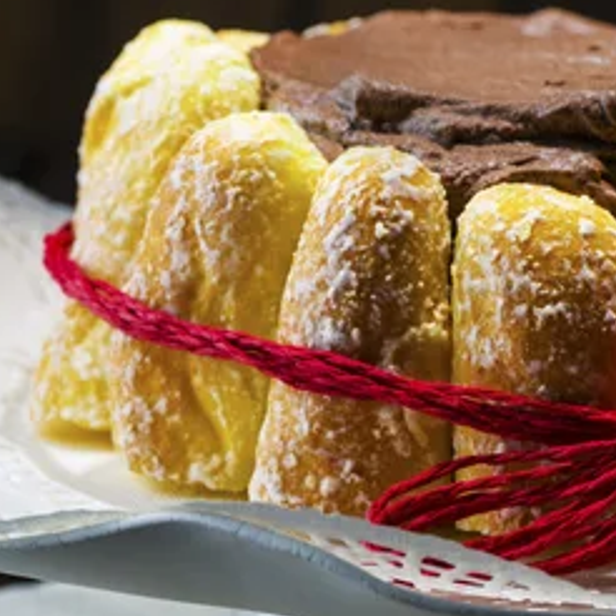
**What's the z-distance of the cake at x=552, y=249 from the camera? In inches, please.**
22.8 inches

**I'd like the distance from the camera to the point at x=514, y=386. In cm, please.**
58.2 centimeters

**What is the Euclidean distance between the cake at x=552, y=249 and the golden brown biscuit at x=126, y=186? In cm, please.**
10.5 centimeters

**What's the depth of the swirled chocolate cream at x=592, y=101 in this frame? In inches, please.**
23.9 inches

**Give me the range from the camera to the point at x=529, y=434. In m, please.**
0.576 meters

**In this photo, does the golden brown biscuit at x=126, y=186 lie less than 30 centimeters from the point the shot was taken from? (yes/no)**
no

